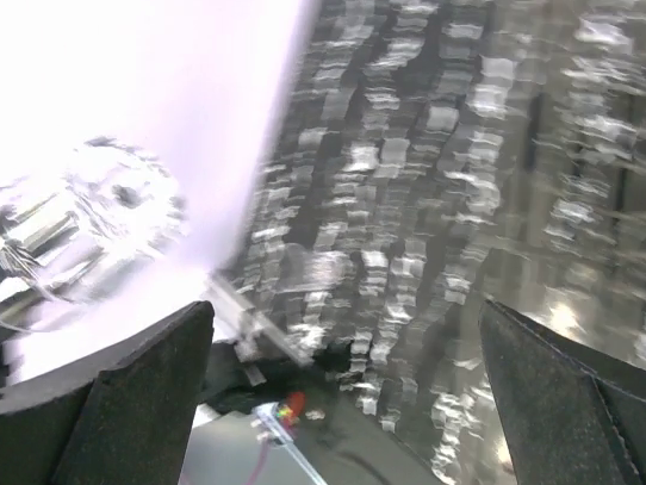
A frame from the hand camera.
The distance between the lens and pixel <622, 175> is 0.384 m.
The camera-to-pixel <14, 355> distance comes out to 0.406 m.
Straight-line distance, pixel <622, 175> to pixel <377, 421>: 0.374 m.
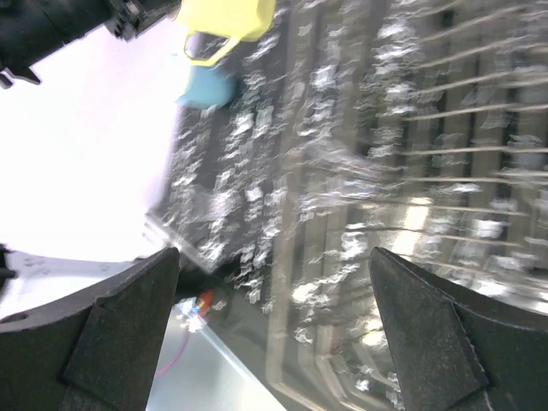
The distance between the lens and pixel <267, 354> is 0.558 m.
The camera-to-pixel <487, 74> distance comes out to 0.358 m.
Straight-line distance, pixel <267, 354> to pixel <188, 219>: 0.341 m.
